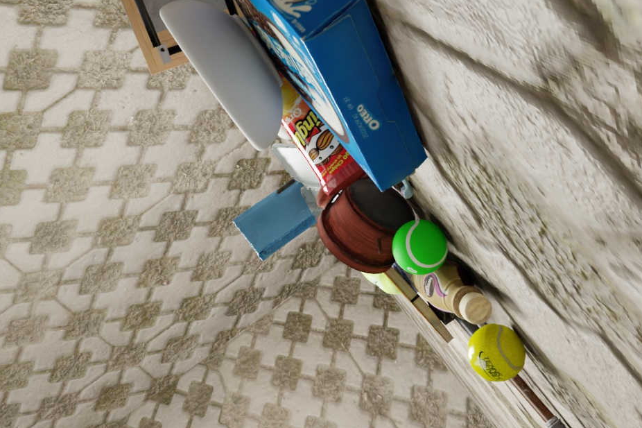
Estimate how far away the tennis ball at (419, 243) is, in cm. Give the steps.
Edges: (391, 246), (447, 246)
True span ≈ 6.6 cm
Span in pixels = 447 − 391 = 56 px
Focal length ≈ 640 px
Depth = focal length × true span ÷ span in pixels = 640 × 6.6 ÷ 56 = 75.4 cm
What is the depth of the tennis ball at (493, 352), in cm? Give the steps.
Edges: (467, 352), (525, 352)
True span ≈ 6.8 cm
Span in pixels = 525 − 467 = 58 px
Depth = focal length × true span ÷ span in pixels = 640 × 6.8 ÷ 58 = 75.0 cm
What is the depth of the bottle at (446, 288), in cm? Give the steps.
Edges: (410, 275), (491, 315)
True span ≈ 10.8 cm
Span in pixels = √((491 − 410)² + (315 − 275)²) = 90 px
Depth = focal length × true span ÷ span in pixels = 640 × 10.8 ÷ 90 = 76.8 cm
